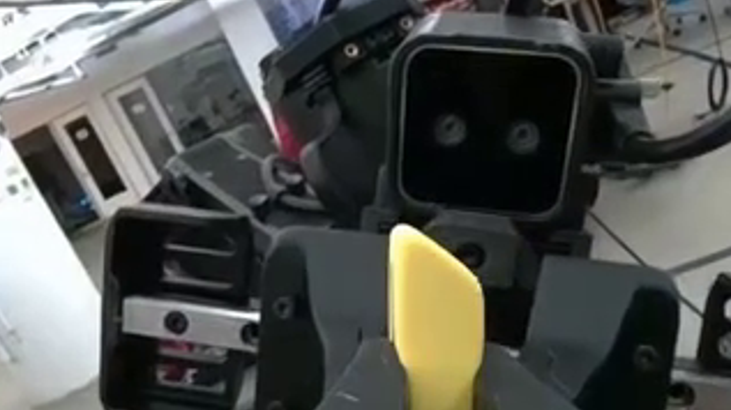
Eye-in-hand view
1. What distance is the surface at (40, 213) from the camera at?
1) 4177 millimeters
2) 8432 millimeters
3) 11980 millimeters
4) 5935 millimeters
1
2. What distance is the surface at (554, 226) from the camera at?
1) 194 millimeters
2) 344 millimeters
1
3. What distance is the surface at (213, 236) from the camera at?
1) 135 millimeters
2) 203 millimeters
2
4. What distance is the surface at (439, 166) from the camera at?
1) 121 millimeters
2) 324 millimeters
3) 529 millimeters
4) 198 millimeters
4
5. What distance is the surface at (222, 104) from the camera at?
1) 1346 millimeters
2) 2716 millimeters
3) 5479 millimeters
3
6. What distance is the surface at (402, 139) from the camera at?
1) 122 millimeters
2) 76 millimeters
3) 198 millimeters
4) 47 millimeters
3
